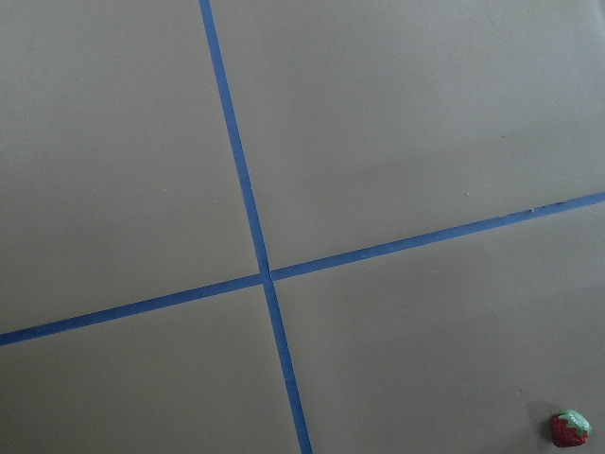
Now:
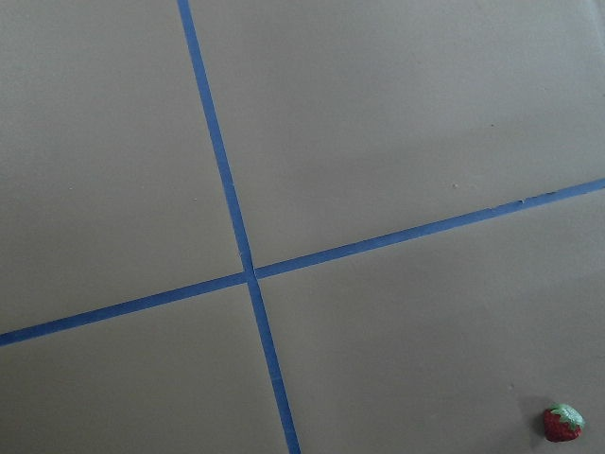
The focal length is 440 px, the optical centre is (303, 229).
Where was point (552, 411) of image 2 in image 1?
[559, 417]
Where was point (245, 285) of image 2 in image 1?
[261, 286]
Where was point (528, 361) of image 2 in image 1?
[536, 367]
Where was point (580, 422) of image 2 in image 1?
[587, 428]
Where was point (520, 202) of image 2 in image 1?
[529, 211]
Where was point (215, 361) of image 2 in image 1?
[230, 360]
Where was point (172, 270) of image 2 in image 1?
[191, 270]
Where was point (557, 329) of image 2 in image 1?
[565, 336]
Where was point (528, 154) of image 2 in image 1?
[538, 165]
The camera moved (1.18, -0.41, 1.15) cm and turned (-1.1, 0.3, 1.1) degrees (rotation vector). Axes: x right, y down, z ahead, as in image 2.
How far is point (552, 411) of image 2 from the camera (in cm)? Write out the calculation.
Match in image 1: (559, 417)
Lens distortion: small
Without the rotation = (559, 417) rotated by (1.1, -0.3, -1.1) degrees = (557, 402)
Disparity in y = 402 − 411 = -9 px, too small to triangulate
Depth ≈ 38.9 cm
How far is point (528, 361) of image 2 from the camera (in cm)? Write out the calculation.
Match in image 1: (536, 367)
Lens distortion: small
Without the rotation = (536, 367) rotated by (1.1, -0.3, -1.1) degrees = (534, 353)
Disparity in y = 353 − 361 = -8 px, too small to triangulate
Depth ≈ 40.8 cm
